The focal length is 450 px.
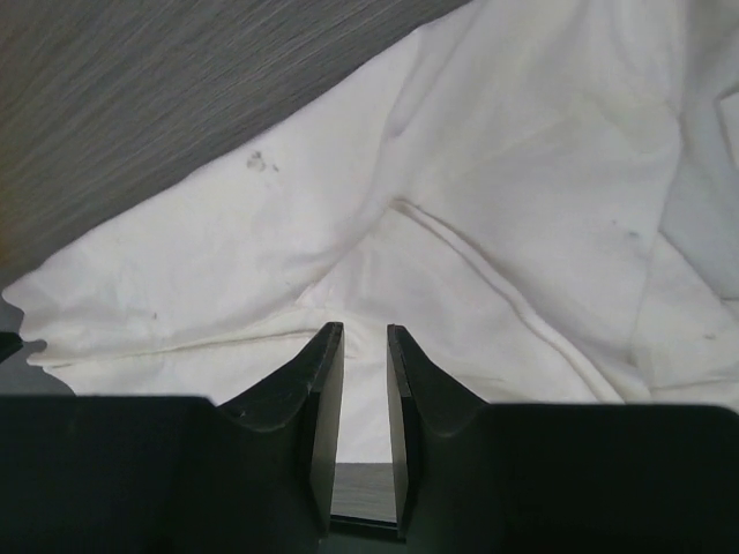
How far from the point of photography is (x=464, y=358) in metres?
0.26

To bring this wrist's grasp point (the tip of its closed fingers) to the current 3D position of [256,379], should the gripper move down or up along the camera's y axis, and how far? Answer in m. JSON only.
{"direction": "down", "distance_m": 0.065}

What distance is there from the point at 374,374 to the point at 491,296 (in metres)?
0.10

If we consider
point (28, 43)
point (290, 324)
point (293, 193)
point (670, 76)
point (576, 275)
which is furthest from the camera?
point (28, 43)

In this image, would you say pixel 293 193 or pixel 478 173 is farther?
pixel 293 193

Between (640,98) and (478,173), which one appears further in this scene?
(478,173)

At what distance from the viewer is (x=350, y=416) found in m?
0.33

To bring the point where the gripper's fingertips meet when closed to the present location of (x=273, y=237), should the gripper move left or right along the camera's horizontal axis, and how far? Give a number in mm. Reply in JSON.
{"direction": "left", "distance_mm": 63}

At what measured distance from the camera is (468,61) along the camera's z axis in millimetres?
209

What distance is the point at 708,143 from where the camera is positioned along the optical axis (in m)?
0.18

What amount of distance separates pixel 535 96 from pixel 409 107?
2.43 inches

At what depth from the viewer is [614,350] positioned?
8.60 inches

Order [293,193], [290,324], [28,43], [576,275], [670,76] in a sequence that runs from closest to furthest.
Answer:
[670,76]
[576,275]
[293,193]
[290,324]
[28,43]

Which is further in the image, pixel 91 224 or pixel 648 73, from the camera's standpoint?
pixel 91 224

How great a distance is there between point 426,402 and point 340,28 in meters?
0.23

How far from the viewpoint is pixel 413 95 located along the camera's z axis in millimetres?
226

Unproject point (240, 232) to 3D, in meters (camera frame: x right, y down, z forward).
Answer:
(-0.092, -0.031, 0.319)

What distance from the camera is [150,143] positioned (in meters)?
0.34

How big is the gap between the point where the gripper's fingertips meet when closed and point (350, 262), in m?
0.13

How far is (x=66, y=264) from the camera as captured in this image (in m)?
0.46

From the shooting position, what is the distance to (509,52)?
0.20 metres

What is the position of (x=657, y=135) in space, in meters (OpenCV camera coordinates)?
(0.119, -0.058, 0.185)

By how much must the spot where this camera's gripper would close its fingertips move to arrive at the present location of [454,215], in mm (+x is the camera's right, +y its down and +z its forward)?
(46, -50, 86)

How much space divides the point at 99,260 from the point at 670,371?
453 millimetres

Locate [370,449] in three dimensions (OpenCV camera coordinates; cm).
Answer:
(-0.1, 12.7, 33.2)

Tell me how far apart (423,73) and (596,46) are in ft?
0.25

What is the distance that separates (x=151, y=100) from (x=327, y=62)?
0.15 meters
